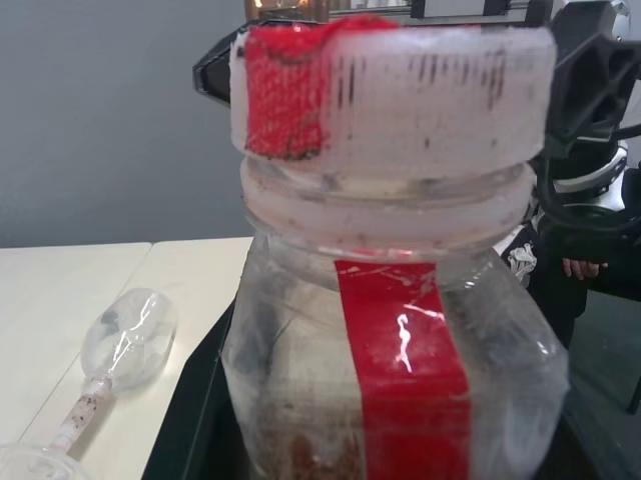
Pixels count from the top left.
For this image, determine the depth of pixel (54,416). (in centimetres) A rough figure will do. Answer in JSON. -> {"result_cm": 33}
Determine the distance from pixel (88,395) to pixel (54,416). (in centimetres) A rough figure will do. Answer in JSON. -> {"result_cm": 8}
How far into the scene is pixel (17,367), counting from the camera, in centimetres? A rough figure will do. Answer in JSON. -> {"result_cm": 39}
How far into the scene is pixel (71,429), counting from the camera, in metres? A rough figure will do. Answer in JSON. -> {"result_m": 0.26}
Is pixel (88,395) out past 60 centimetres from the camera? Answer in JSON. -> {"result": false}
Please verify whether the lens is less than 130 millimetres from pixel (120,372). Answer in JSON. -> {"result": false}
